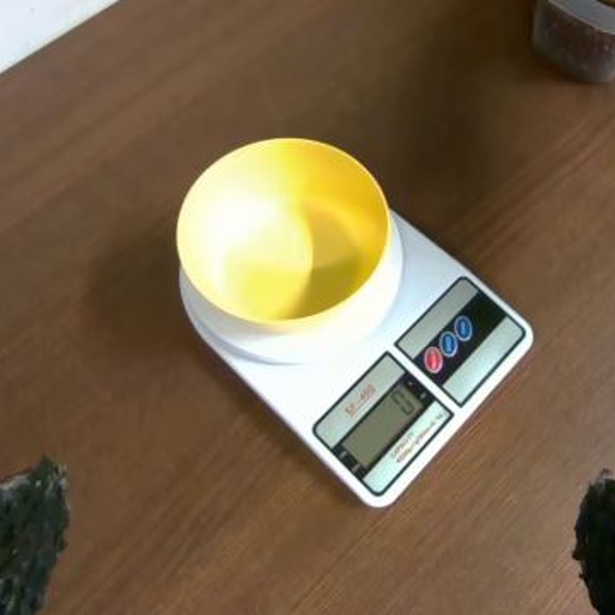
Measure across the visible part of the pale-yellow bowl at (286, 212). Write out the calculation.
True span ≈ 11.2 cm
Opposite edges: (216, 163), (350, 298)
Span in pixels = √((350 − 216)² + (298 − 163)²) = 190 px
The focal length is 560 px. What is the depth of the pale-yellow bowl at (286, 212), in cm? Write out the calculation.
Distance = focal length × true span / span in pixels = 560 × 11.2 / 190 = 33.0 cm
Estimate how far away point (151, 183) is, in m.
0.429
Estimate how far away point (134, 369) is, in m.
0.368
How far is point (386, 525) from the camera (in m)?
0.324
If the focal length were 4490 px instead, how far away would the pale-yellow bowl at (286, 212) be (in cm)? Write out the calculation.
Distance = focal length × true span / span in pixels = 4490 × 11.2 / 190 = 264.7 cm
